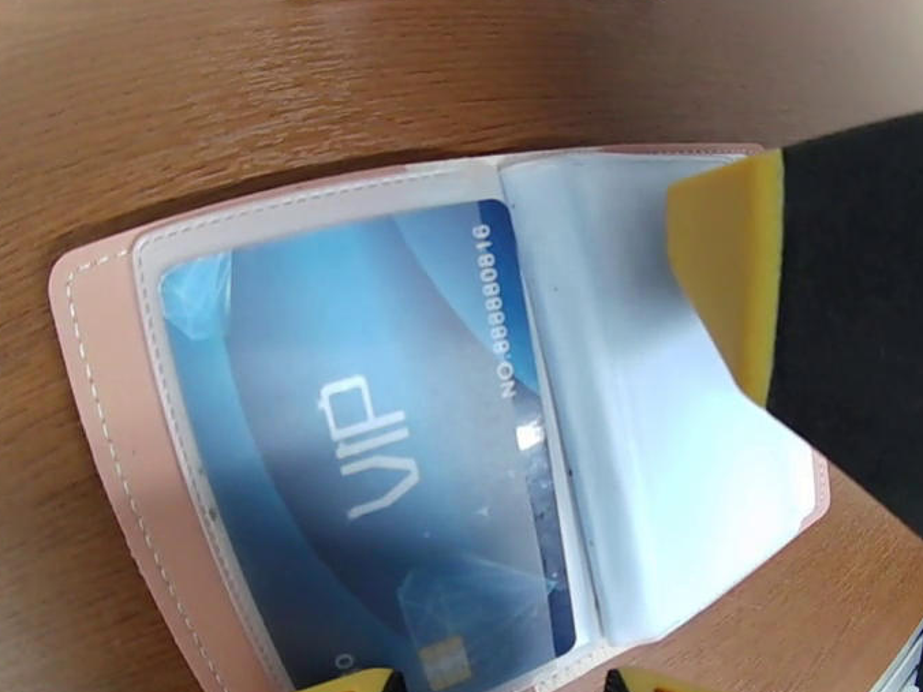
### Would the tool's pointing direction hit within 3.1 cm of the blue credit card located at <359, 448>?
No.

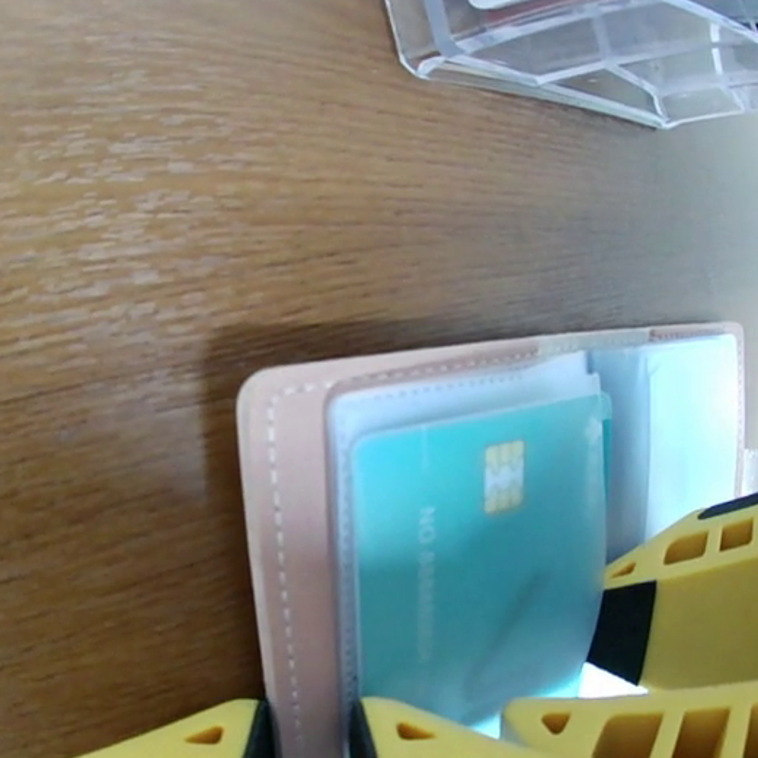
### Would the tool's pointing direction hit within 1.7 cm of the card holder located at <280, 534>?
No.

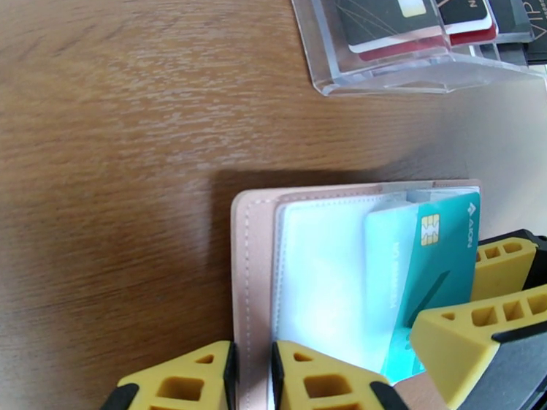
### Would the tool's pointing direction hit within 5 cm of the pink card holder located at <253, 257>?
Yes.

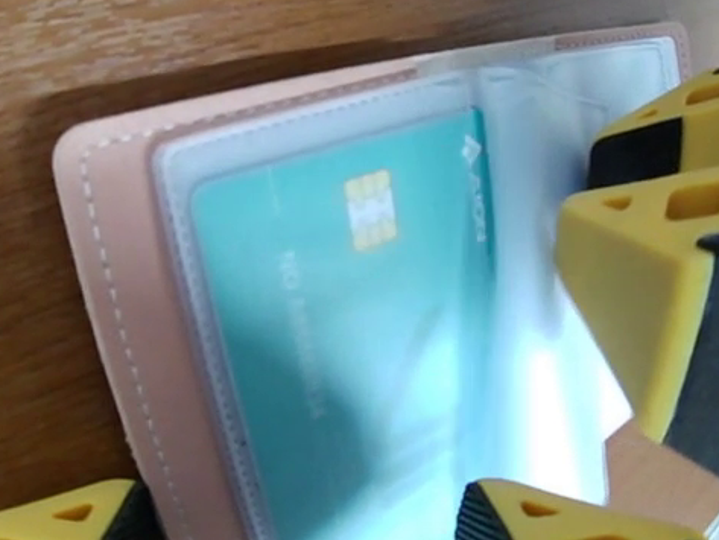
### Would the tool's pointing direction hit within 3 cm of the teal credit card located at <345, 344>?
Yes.

